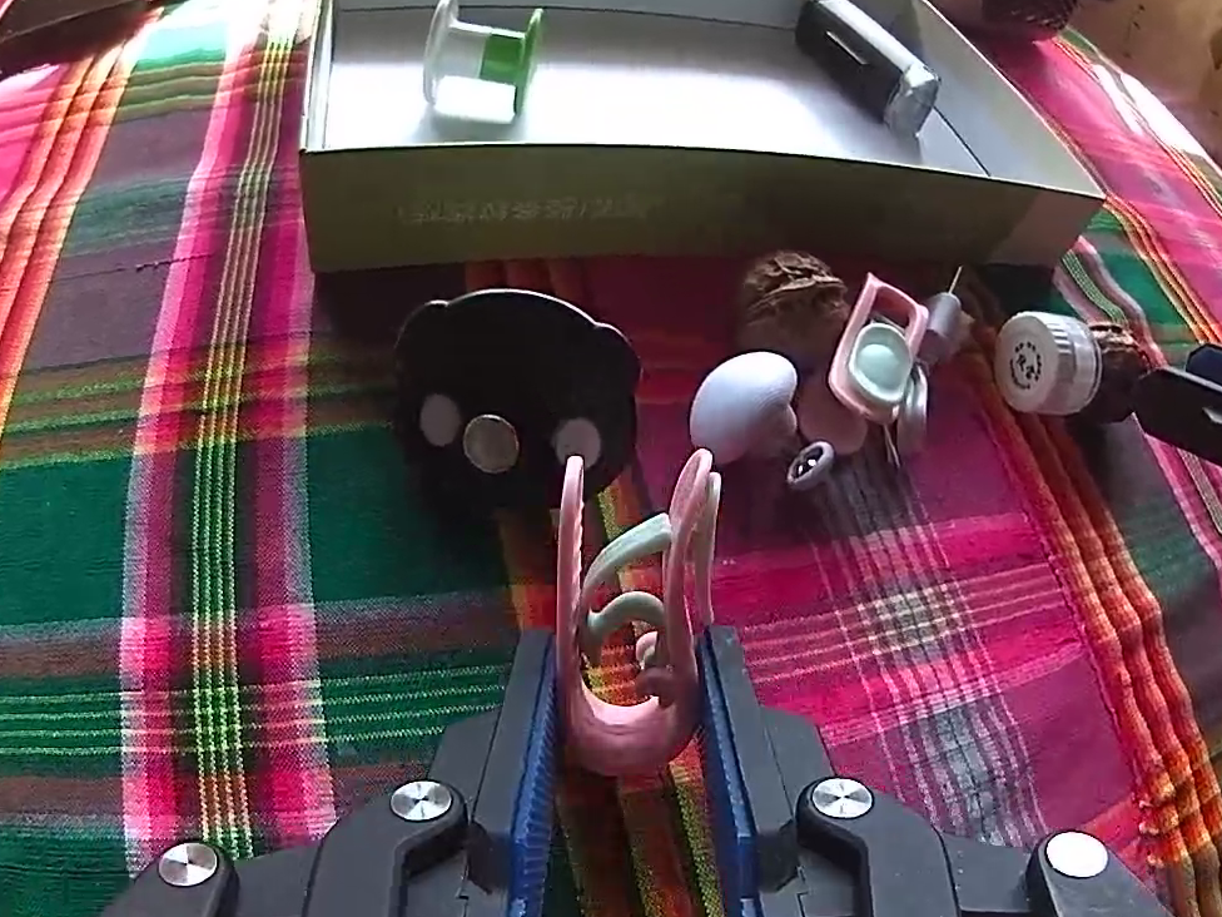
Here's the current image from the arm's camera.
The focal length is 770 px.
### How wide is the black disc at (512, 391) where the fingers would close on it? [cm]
approximately 4.6 centimetres

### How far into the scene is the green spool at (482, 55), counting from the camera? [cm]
approximately 19.5 centimetres

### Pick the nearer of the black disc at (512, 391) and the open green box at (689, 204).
the black disc

